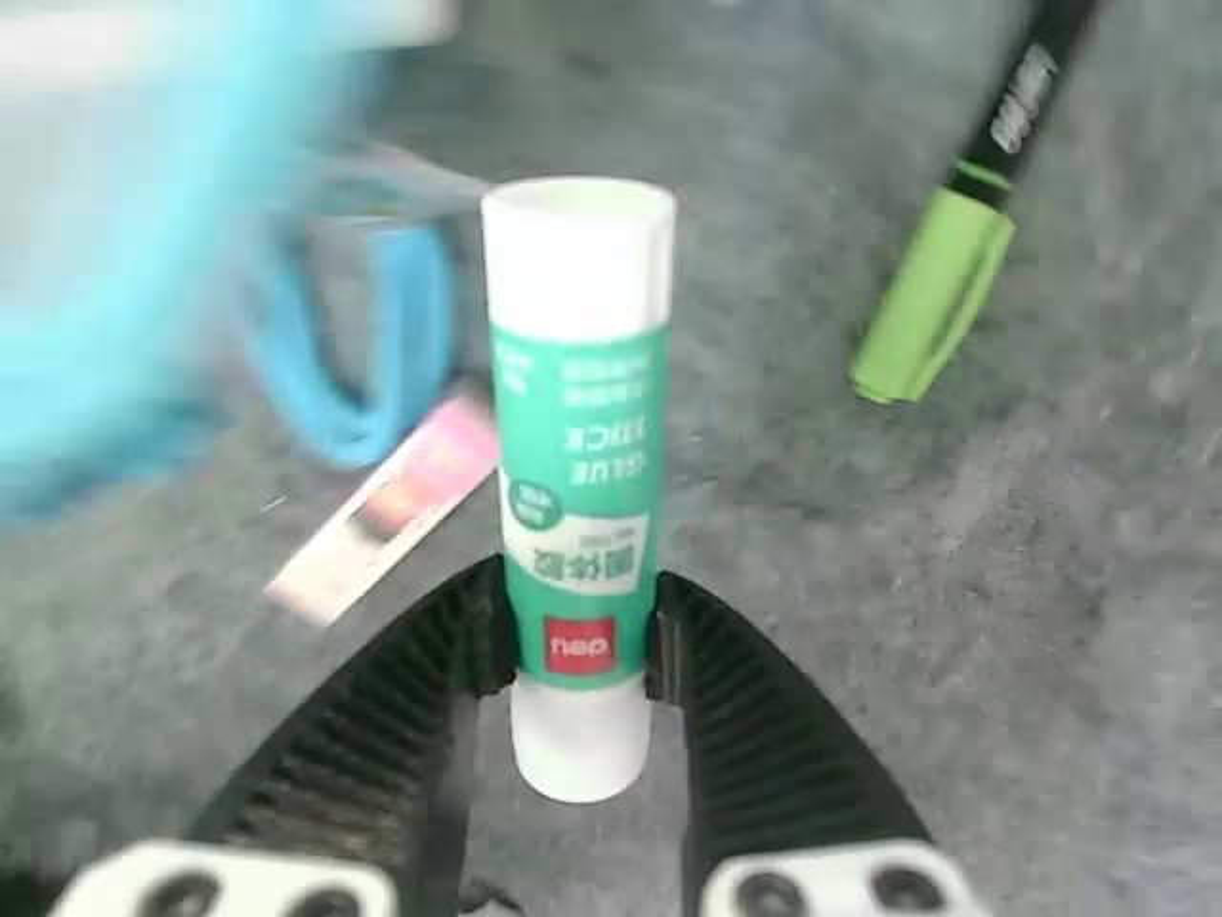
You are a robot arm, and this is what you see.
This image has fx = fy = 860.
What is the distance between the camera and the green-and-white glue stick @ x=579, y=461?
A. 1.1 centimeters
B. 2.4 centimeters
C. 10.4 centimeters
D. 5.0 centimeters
C. 10.4 centimeters
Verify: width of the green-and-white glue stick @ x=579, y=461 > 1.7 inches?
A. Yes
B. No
B. No
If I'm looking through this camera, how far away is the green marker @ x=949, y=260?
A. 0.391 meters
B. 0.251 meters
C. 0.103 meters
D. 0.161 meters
D. 0.161 meters
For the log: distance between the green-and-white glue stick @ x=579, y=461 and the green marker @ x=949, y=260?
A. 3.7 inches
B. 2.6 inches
A. 3.7 inches
